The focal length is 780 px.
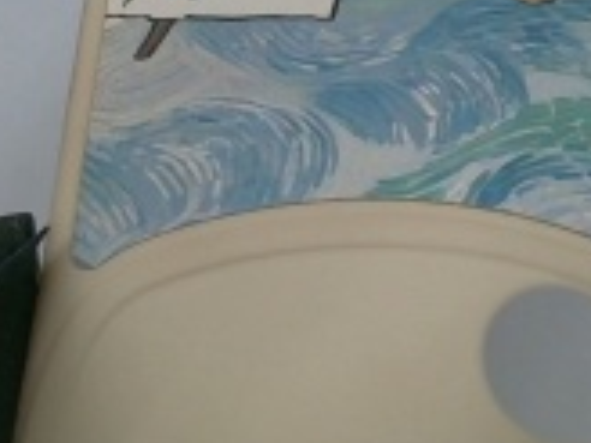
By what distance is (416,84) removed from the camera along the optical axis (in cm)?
9.3

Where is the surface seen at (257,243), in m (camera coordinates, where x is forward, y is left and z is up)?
(0.084, 0.004, -0.002)

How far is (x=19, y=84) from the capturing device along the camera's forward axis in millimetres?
320

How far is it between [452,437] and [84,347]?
0.125 feet

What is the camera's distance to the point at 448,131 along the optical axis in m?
0.090

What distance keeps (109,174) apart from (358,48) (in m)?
0.034

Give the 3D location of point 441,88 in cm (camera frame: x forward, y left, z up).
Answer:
(9.3, -1.7, 1.6)

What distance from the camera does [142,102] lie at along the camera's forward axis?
9.3cm

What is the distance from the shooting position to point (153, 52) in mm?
96

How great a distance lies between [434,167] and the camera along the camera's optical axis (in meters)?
0.088

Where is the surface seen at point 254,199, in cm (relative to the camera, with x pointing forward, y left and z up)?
(8.6, 0.5, 0.2)

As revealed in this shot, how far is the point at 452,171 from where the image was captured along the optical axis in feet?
0.289

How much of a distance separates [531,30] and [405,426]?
52 mm

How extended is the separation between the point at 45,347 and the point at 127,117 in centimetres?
2.9

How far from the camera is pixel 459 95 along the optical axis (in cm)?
9.3

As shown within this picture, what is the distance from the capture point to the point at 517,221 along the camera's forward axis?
0.281ft

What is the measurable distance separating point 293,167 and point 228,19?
2.3 cm
